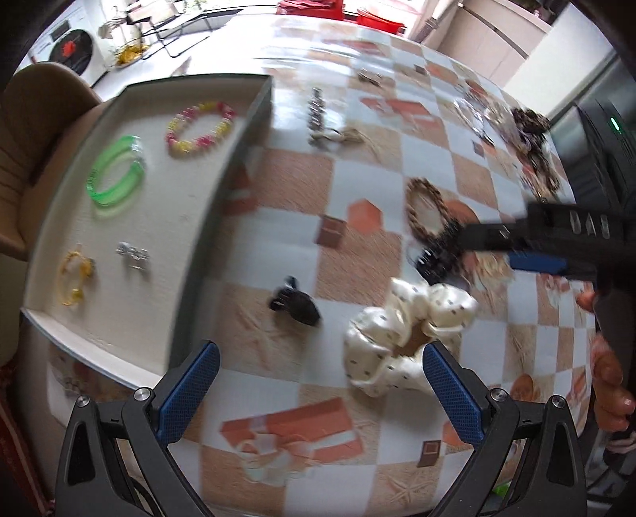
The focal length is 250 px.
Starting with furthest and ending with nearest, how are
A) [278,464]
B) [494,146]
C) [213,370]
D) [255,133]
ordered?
[494,146] > [255,133] > [278,464] > [213,370]

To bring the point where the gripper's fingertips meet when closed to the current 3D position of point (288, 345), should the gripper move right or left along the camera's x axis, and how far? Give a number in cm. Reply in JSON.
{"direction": "left", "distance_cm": 2.2}

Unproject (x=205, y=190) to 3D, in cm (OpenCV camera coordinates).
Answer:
(-9.6, -6.8, 18.0)

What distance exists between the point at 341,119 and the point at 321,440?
292mm

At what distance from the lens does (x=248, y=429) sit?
0.469ft

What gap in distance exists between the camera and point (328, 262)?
18.3cm

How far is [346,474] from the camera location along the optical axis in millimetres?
139

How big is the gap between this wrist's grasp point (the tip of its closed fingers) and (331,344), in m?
0.042

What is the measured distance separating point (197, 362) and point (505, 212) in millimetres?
325

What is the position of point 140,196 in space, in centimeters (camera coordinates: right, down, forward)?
(-16.2, -6.8, 16.9)

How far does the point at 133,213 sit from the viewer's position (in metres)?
0.165

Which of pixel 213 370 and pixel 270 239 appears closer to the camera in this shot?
pixel 213 370

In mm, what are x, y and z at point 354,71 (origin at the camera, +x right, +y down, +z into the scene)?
(46, -276, 252)

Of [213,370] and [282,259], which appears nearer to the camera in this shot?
[213,370]

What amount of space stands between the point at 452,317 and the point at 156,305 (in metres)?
0.212

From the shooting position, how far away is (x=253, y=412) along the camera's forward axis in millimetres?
148

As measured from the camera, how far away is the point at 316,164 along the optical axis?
0.203 metres

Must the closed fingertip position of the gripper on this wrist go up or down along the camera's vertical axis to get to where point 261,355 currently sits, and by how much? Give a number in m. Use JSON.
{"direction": "down", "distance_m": 0.023}

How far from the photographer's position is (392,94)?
248 millimetres

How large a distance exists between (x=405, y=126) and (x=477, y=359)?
0.841ft

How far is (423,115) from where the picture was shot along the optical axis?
0.804ft

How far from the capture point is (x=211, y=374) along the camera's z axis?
9.5 cm

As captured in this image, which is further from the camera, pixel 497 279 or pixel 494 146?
pixel 494 146

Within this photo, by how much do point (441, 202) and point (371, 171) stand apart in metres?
0.074

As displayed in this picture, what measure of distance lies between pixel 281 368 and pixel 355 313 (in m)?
0.066

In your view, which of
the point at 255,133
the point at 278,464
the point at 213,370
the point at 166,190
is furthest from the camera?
the point at 255,133

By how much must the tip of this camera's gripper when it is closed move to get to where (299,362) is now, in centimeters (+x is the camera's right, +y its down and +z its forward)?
(-1.5, 2.8, 3.2)
